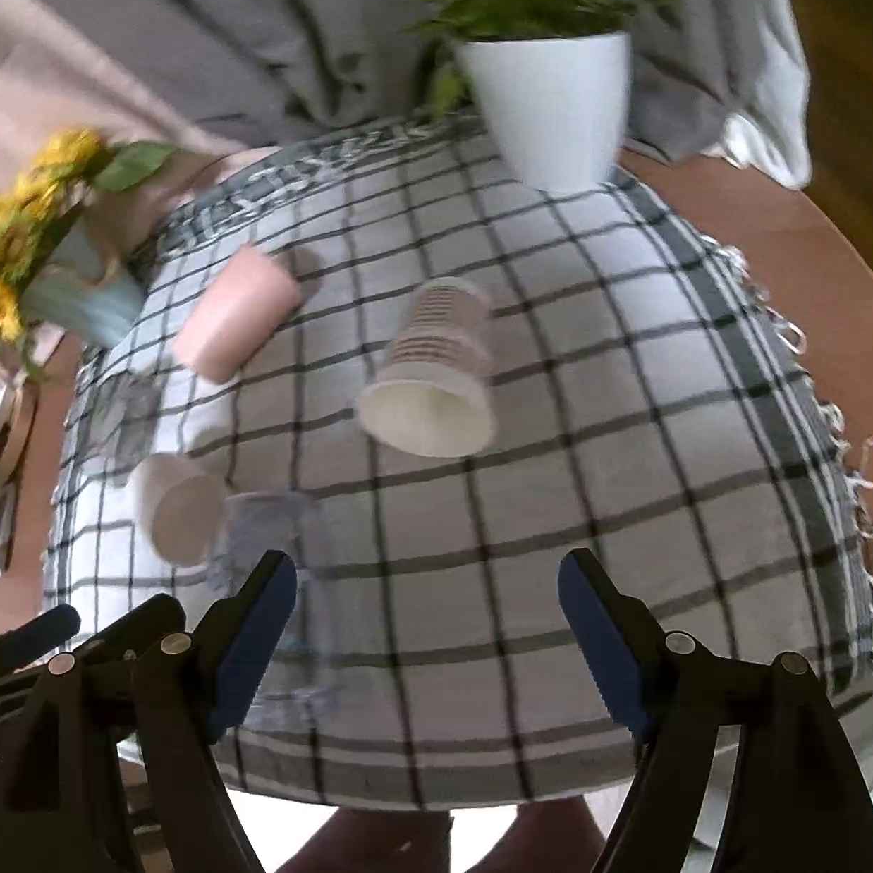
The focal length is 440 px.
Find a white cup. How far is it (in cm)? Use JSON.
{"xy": [426, 403], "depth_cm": 21.6}
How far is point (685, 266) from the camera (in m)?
0.262
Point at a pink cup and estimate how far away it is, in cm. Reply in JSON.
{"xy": [253, 295], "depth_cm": 30.1}
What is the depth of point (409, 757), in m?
0.191
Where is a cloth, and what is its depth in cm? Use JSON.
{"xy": [665, 438], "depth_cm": 22.3}
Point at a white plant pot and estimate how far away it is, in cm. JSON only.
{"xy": [551, 97], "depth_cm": 23.7}
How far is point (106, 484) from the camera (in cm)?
34.4
